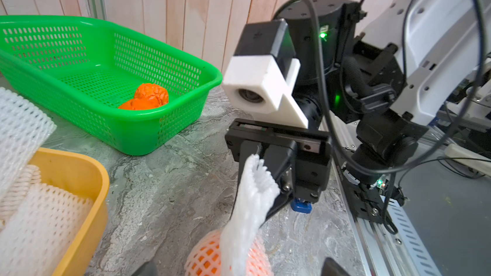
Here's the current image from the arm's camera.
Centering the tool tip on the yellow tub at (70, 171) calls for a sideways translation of eighteen centimetres left.
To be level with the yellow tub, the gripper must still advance twelve centimetres.
